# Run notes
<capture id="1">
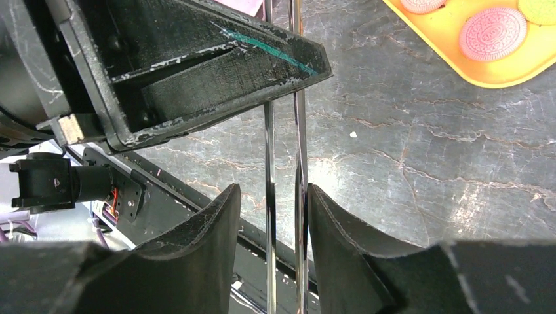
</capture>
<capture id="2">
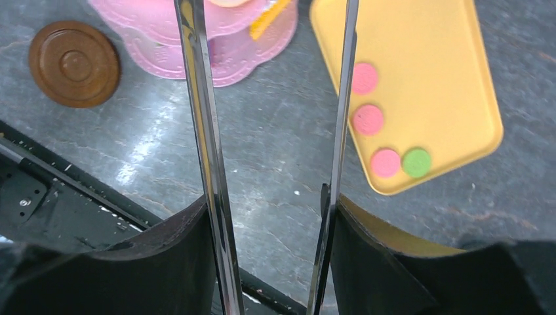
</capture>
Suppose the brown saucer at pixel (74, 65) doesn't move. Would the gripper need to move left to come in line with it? Yes.
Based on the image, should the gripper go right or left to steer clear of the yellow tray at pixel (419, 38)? Left.
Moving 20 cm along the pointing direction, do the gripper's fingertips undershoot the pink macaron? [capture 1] No.
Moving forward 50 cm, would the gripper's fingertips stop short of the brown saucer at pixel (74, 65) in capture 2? No.
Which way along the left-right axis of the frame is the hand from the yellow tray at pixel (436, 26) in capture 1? Left.
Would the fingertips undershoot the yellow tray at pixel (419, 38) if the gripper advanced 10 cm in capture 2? Yes.
